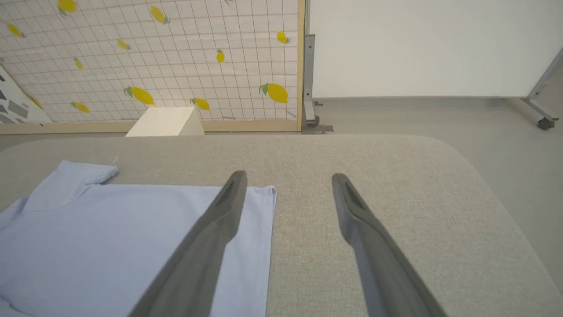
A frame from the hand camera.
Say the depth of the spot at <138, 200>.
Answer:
13 in.
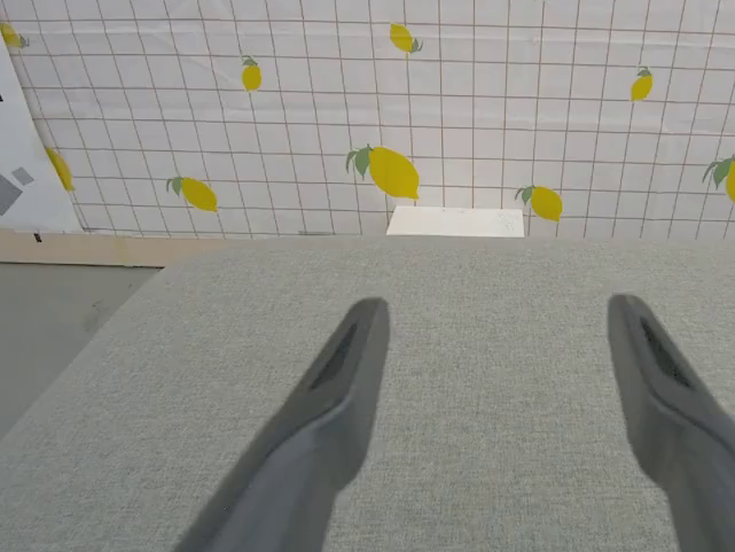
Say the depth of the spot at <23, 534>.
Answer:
10 in.
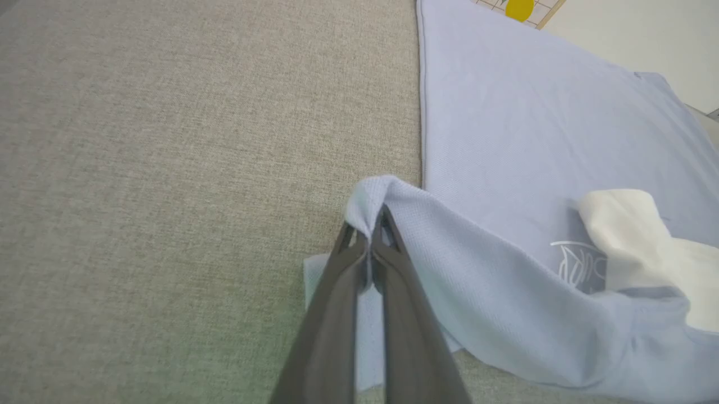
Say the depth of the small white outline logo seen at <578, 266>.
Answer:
7 in.
